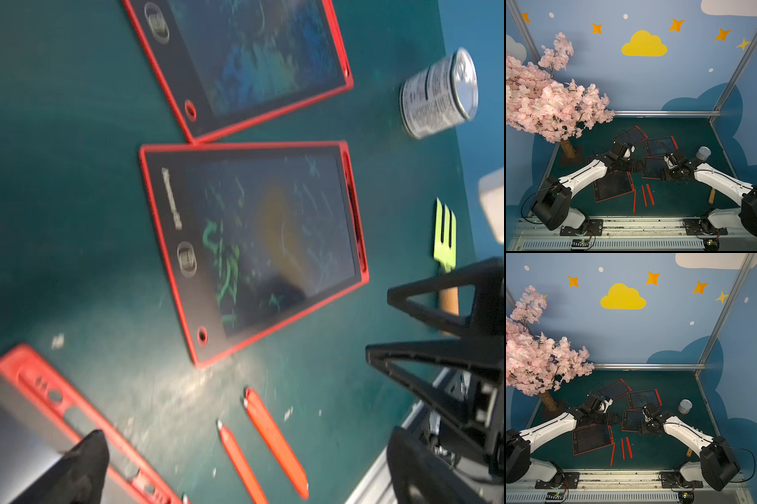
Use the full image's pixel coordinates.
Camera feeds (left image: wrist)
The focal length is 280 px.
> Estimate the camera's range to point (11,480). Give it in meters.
Roughly 0.130 meters from the viewpoint.
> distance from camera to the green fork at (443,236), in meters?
0.426 meters, roughly.
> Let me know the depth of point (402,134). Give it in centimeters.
38.2 centimeters from the camera.
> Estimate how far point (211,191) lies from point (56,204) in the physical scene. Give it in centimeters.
Roughly 9.6 centimeters in a straight line.
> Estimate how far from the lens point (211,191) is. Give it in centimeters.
Somewhere near 21.0 centimeters.
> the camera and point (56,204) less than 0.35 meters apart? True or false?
true
